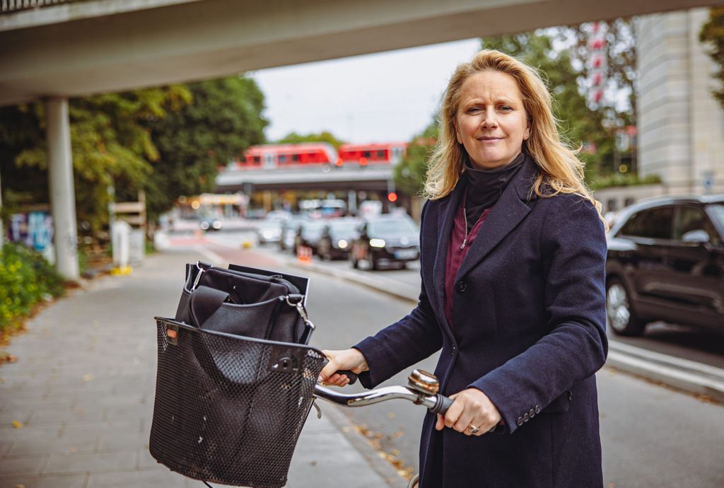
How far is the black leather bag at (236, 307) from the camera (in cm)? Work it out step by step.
Edges: (178, 302), (314, 326)
Physical span ≈ 32.0 cm
Span in the image = √((314 − 178)² + (326 − 302)²) = 138 px
Focal length ≈ 760 px
Distance = focal length × physical span / span in the image = 760 × 32.0 / 138 = 176.2 cm
